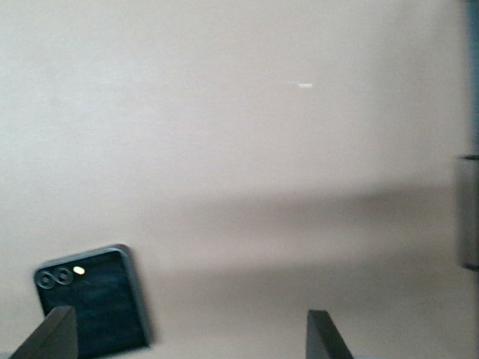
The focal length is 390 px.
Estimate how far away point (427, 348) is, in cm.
32.0
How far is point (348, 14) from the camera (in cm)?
30.1
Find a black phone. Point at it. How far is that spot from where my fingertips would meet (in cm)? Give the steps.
Where the fingertips would meet: at (194, 319), depth ≈ 16.4 cm
Black phone: at (92, 302), depth ≈ 30.7 cm
Forward = object depth − fingertip depth = 30.7 − 16.4 = 14.3 cm
Right of the fingertips ≈ -9.0 cm
Down from the fingertips ≈ 3.9 cm
Distance = √(forward² + right² + down²) = √(14.3² + (-9.0)² + 3.9²) = 17.3 cm
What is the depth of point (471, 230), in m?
0.314
